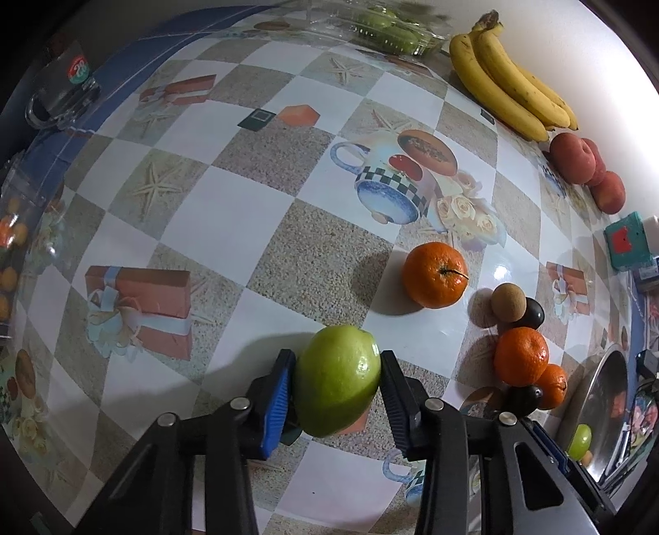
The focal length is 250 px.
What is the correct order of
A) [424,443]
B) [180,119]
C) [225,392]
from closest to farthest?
[424,443] → [225,392] → [180,119]

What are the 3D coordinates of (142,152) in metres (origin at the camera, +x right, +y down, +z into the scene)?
(-0.152, -0.110, 0.135)

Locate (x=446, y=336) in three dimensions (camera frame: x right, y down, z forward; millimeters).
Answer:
(70, 29, 144)

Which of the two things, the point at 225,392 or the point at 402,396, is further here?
the point at 225,392

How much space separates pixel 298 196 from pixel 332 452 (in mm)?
151

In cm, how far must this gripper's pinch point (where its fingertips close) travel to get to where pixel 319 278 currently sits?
4.2

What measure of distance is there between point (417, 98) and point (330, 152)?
0.12m

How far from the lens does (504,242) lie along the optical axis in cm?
16.5

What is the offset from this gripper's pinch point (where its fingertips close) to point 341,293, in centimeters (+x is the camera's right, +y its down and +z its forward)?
(0.4, -3.3, 0.8)

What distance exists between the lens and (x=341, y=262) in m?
0.14

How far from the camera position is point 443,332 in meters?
0.14

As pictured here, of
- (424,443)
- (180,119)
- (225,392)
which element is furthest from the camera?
(180,119)

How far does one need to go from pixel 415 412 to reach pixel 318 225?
0.365 feet

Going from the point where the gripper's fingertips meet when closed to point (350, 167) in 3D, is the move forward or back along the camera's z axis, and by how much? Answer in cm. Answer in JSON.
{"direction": "forward", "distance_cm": 2.4}

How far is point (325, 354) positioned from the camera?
0.327 feet

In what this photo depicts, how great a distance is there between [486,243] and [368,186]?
9.7 cm

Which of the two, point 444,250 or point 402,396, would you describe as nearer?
point 402,396

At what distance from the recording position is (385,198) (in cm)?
15.4

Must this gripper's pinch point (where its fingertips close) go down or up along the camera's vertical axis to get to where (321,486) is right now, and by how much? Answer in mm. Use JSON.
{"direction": "down", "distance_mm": 80}

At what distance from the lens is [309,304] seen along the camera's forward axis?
0.444 ft

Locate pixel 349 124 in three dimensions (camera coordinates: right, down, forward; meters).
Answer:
(0.011, -0.125, 0.162)

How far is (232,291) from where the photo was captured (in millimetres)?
130

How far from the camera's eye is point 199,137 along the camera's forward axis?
0.472 ft

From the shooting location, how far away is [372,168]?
15.7 centimetres

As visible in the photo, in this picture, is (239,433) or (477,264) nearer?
(239,433)

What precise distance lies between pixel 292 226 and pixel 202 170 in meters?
0.08
